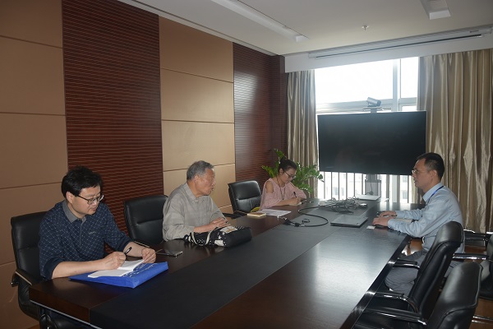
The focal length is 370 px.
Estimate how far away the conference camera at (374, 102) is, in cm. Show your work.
Opposite edges: (366, 100), (380, 105)
True span ≈ 18.0 cm
Apparent span = √((380 - 366)² + (105 - 100)²) = 15 px
Depth = focal length · true span / apparent span = 370 · 18.0 / 15 = 444.0 cm
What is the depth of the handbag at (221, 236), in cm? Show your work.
Opposite edges: (184, 240), (251, 232)
True span ≈ 44.8 cm
Apparent span = √((251 - 184)² + (240 - 232)²) = 67 px
Depth = focal length · true span / apparent span = 370 · 44.8 / 67 = 247.4 cm
